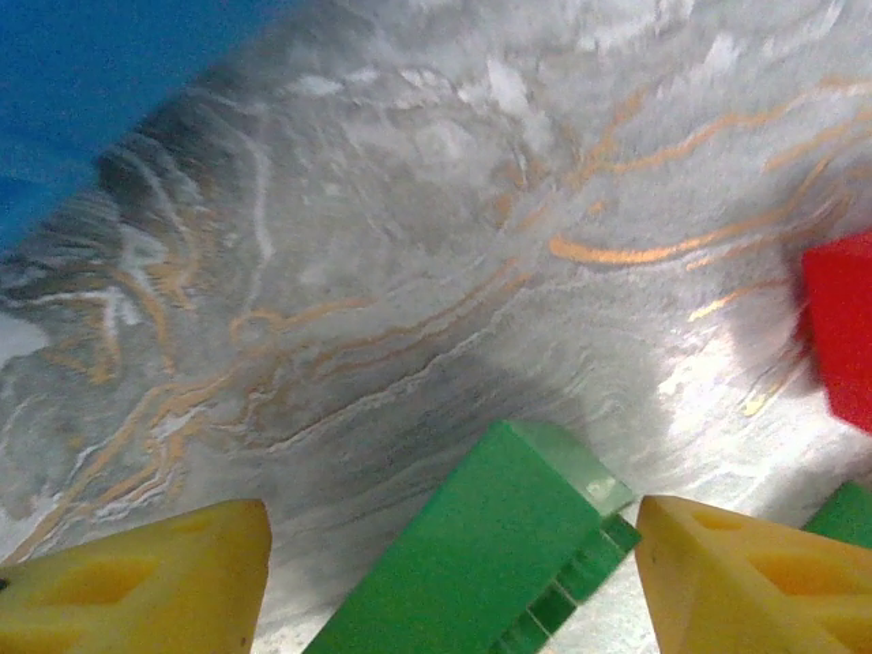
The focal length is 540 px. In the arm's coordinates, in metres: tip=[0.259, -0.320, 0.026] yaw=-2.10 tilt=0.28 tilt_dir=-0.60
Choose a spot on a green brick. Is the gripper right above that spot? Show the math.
Green brick: at (477, 552)
Going straight down, the gripper lands at: (450, 528)
Offset right in the picture ≈ 0.004 m
Offset up in the picture ≈ 0.003 m
Picture right, in the arm's axes = (cos(yaw), sin(yaw)) = (cos(-2.10), sin(-2.10)) = (-0.505, -0.863)
Picture up, in the arm's axes = (-sin(yaw), cos(yaw)) = (0.863, -0.505)
Move = offset right × picture right + offset up × picture up = 0.004 × (-0.505, -0.863) + 0.003 × (0.863, -0.505) = (0.001, -0.005) m
Goal = tip + move = (0.259, -0.320) + (0.001, -0.005) = (0.260, -0.325) m
Distance to move = √(0.001² + (-0.005)²) = 0.005 m
Lined up (within 0.02 m)? 0.005 < 0.02, so yes
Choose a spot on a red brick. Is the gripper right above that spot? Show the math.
Red brick: at (844, 327)
Going straight down, the gripper lands at: (450, 528)
Offset right in the picture ≈ 0.065 m
Offset up in the picture ≈ 0.036 m
Picture right, in the arm's axes = (cos(yaw), sin(yaw)) = (cos(-2.10), sin(-2.10)) = (-0.505, -0.863)
Picture up, in the arm's axes = (-sin(yaw), cos(yaw)) = (0.863, -0.505)
Move = offset right × picture right + offset up × picture up = 0.065 × (-0.505, -0.863) + 0.036 × (0.863, -0.505) = (-0.002, -0.074) m
Goal = tip + move = (0.259, -0.320) + (-0.002, -0.074) = (0.257, -0.394) m
Distance to move = √((-0.002)² + (-0.074)²) = 0.074 m
Lined up (within 0.02 m)? 0.074 ≥ 0.02, so no
